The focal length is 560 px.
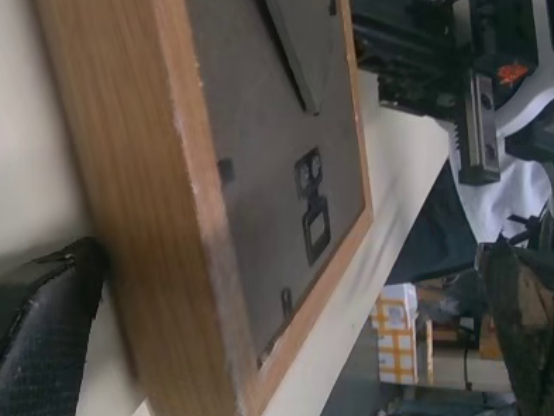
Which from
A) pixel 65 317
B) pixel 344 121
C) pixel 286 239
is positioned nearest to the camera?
pixel 65 317

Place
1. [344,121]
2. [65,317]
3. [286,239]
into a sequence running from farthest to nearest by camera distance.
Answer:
[344,121]
[286,239]
[65,317]

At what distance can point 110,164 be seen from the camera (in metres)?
0.090

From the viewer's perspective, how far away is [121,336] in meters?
0.109

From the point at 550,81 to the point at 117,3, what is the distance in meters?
0.189

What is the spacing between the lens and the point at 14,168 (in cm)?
8.5

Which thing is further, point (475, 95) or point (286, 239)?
point (475, 95)

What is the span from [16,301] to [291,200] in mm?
71

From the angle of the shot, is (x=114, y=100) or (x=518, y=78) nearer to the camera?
(x=114, y=100)

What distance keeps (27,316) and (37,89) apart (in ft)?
0.133

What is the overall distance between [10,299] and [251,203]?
0.160 feet

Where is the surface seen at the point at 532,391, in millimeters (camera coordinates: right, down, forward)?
(38, 27, 84)

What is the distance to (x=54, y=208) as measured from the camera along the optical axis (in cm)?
9.2

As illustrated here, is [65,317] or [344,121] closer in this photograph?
[65,317]

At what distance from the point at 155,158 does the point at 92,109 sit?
0.044 ft

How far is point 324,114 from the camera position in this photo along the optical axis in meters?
0.155

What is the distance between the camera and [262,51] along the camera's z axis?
114 mm

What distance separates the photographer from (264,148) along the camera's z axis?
0.370 feet

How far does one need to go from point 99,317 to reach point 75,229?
0.019 m

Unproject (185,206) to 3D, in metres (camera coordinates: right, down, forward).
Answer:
(-0.015, 0.000, 0.087)

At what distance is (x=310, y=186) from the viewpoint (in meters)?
0.141

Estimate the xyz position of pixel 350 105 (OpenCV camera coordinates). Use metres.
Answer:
(0.024, -0.035, 0.190)

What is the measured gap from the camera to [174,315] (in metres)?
0.096
